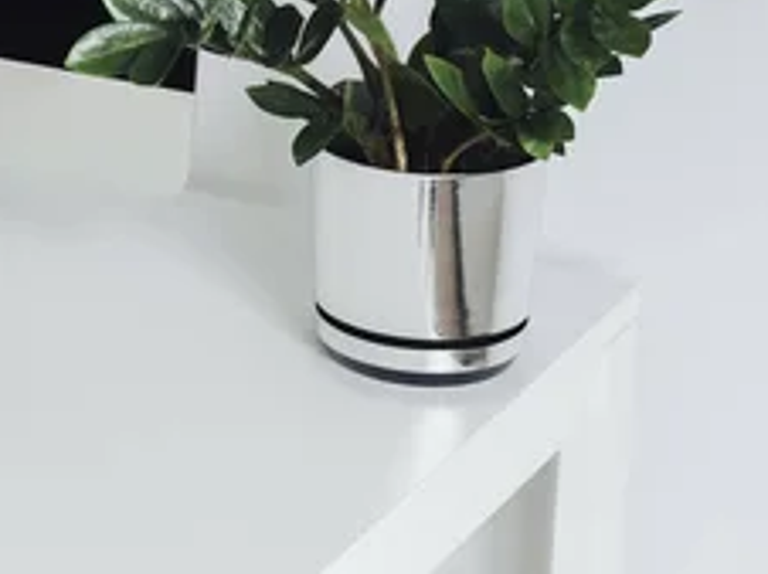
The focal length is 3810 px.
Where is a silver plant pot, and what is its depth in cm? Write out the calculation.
Position in the image: (423, 266)
Edge pixels: (314, 246), (528, 287)
Size in pixels = √((528 − 314)² + (287 − 246)²) = 218 px
Actual size ≈ 11.0 cm
Depth = focal length × actual size ÷ size in pixels = 3810 × 11.0 ÷ 218 = 192.2 cm
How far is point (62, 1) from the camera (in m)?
2.015
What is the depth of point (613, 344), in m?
2.054
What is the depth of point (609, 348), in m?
2.049
